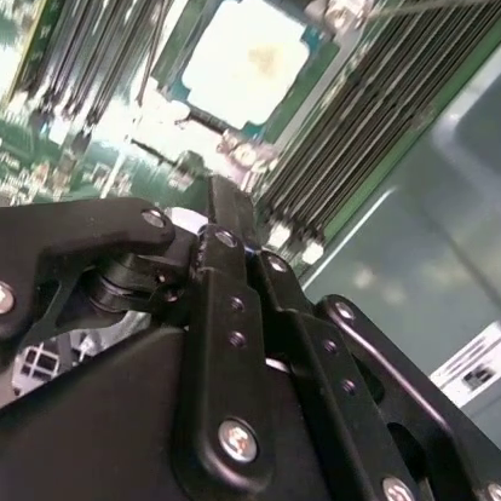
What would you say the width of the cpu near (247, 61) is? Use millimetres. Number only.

44

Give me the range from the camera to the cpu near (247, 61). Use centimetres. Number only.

20

